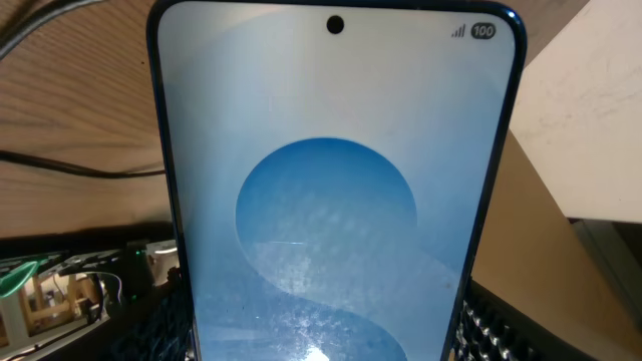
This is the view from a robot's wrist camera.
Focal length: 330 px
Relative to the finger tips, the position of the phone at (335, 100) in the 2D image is higher.
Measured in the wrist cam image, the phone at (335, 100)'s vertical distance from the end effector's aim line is 2.2 inches up.
